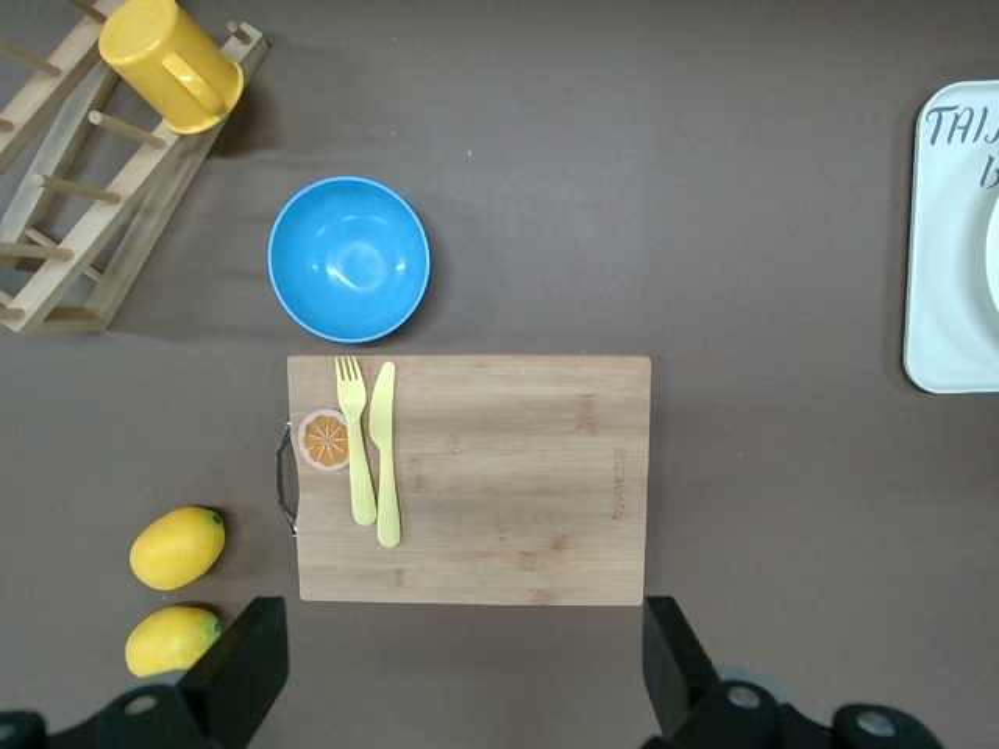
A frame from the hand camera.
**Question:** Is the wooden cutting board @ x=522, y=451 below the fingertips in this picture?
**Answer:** no

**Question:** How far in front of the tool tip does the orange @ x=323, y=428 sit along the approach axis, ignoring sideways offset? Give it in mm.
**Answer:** 384 millimetres

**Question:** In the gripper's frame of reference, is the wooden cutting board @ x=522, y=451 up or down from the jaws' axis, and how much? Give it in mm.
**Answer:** 35 millimetres down

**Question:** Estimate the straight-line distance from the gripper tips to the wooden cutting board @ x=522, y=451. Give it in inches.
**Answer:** 15.2 inches

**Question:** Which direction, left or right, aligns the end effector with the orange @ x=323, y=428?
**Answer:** left

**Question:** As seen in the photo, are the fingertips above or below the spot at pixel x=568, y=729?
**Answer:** above

